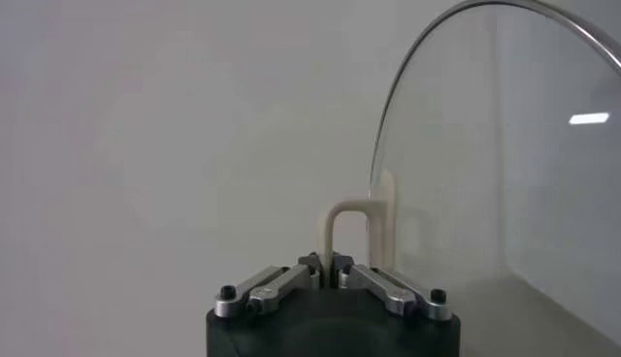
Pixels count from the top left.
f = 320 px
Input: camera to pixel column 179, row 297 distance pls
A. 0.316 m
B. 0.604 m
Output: B.
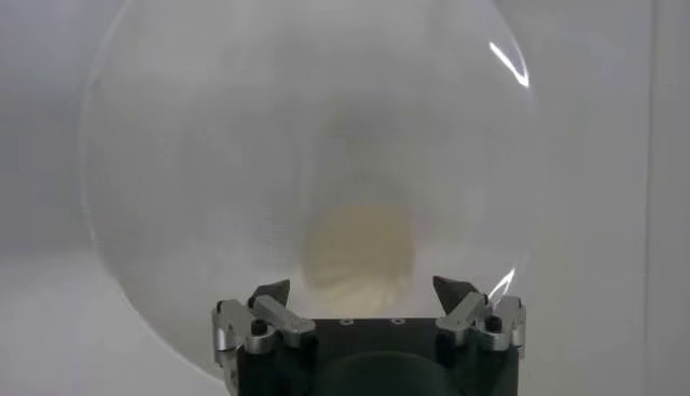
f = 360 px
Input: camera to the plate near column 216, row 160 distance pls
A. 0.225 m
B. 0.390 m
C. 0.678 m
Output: A.
